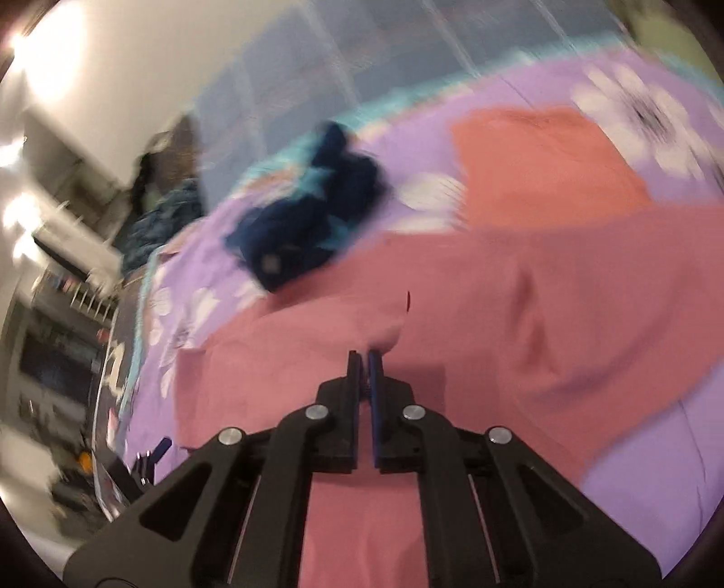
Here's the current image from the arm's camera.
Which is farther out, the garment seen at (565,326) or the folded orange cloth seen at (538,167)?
The folded orange cloth
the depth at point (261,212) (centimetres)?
28.8 cm
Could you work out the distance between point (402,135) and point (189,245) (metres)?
0.585 m
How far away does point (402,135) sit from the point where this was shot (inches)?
15.7 in
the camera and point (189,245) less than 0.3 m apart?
Nope
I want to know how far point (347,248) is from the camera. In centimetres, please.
29.5 cm
